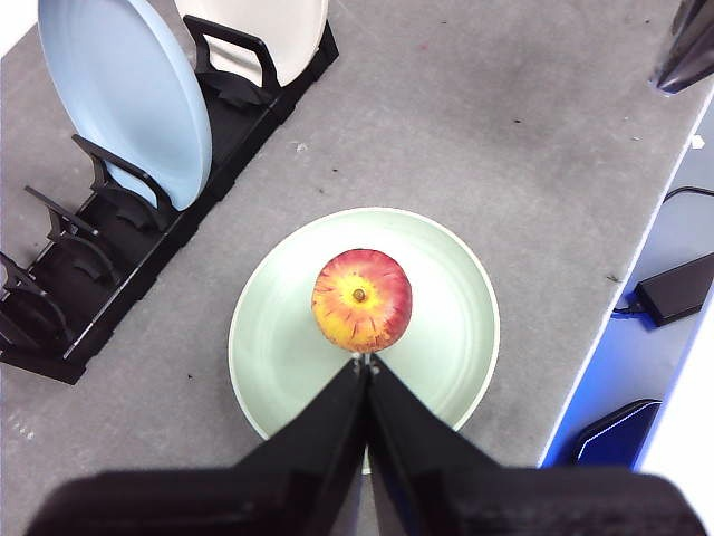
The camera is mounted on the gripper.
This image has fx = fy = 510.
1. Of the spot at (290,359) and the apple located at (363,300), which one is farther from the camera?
the spot at (290,359)
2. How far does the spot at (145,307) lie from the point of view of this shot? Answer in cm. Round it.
~45 centimetres
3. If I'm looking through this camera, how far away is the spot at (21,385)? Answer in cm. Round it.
~44 centimetres
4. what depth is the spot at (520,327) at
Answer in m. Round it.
~0.37 metres
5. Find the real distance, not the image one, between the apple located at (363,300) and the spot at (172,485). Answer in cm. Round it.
~28 centimetres
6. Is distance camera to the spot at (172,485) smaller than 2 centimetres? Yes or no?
no
